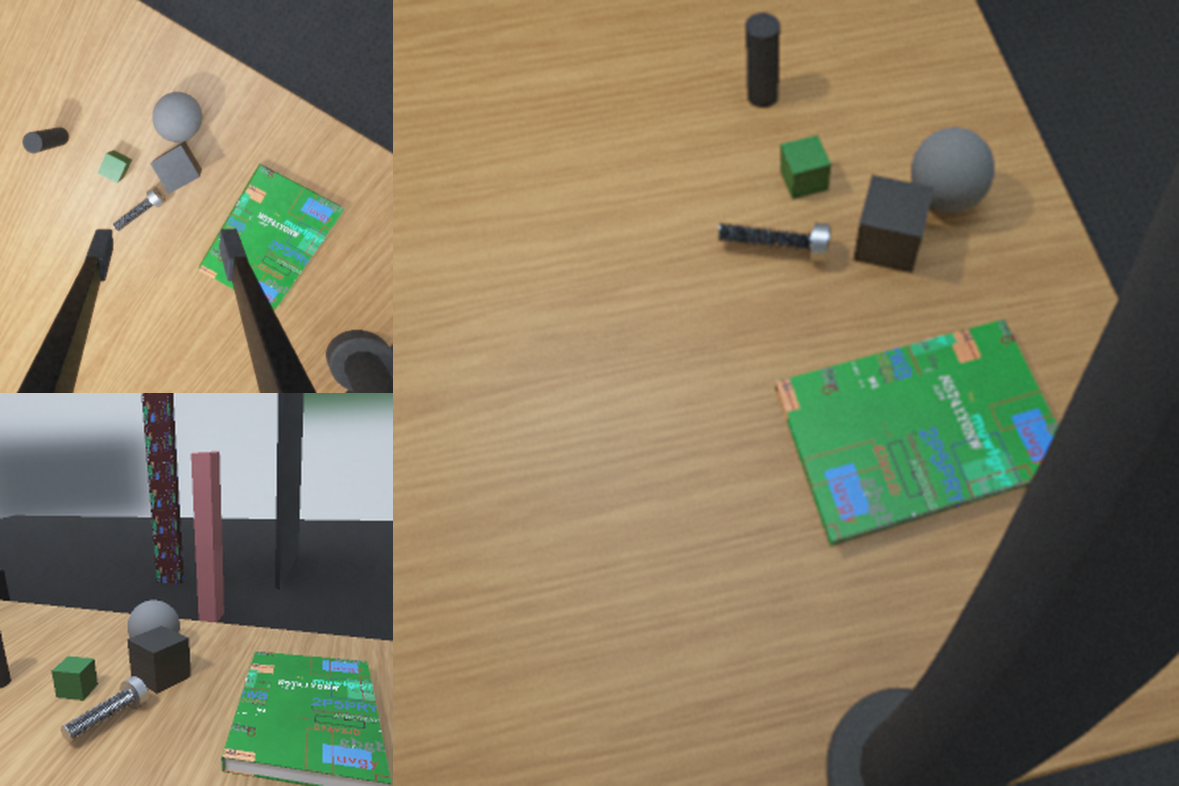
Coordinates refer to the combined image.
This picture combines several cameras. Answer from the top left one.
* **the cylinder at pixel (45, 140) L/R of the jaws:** left
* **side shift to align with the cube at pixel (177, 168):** right by 0.015 m
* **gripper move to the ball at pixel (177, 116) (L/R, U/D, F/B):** right by 0.014 m; up by 0.008 m; forward by 0.252 m
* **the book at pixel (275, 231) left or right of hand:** right
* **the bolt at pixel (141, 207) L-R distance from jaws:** left by 0.035 m
